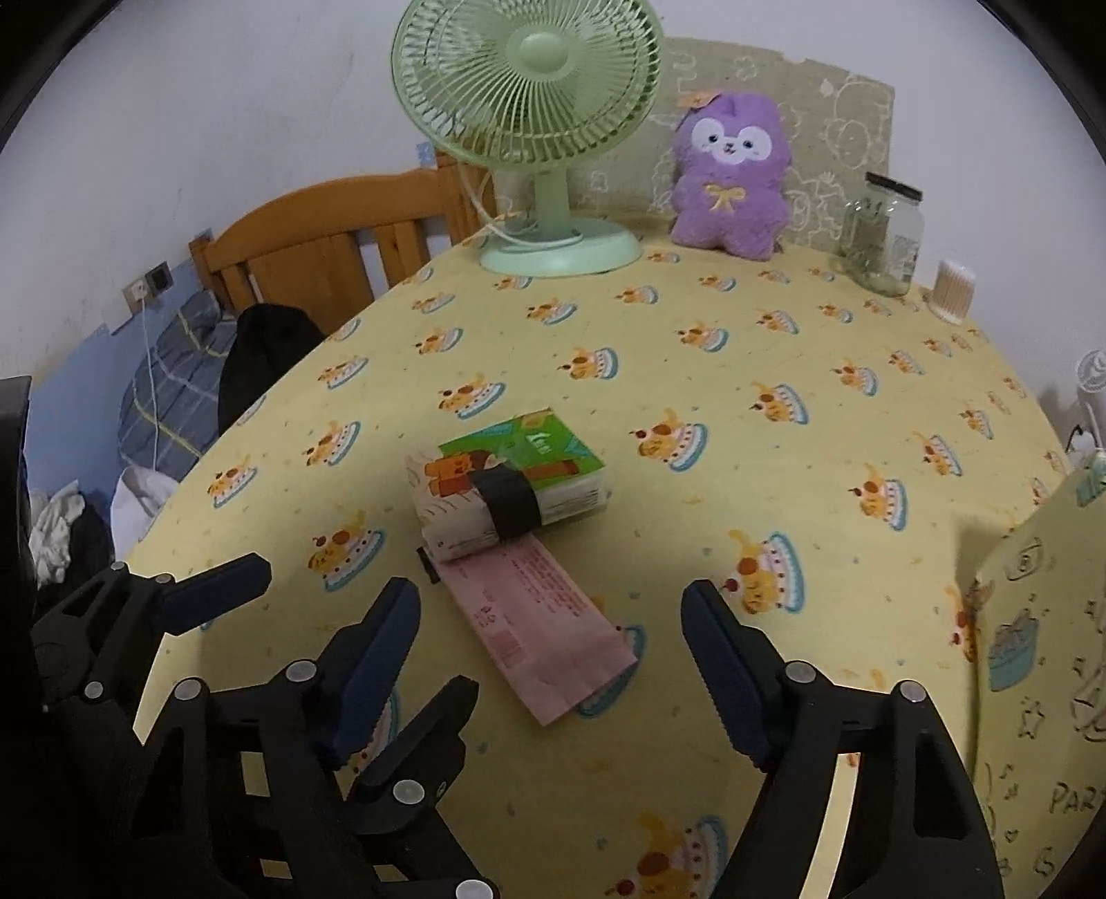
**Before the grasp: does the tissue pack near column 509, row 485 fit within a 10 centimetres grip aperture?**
yep

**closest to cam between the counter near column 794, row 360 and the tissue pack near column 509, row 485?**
the tissue pack

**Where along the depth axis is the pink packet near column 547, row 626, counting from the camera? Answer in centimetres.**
13.7 centimetres

